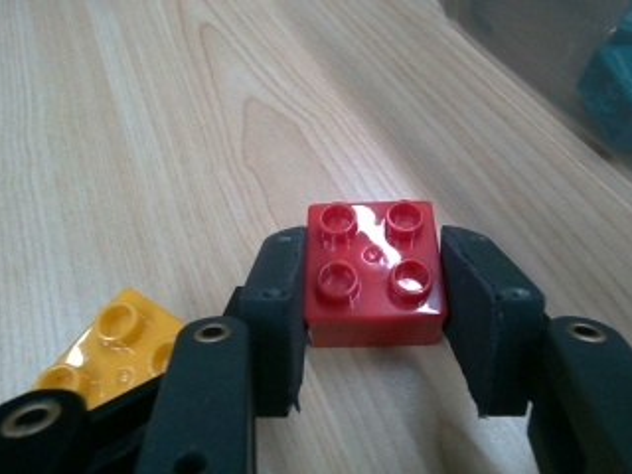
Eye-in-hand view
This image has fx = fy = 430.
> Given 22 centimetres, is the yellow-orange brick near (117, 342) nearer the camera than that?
yes
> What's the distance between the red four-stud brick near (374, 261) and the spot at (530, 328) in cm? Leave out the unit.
3.3
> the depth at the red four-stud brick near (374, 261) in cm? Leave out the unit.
8.9
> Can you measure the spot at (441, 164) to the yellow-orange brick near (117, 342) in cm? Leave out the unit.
10.5
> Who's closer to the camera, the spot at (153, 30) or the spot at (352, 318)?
spot at (352, 318)
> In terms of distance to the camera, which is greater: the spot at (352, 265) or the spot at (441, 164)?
spot at (441, 164)
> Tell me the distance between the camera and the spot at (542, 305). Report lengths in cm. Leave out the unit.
6.6
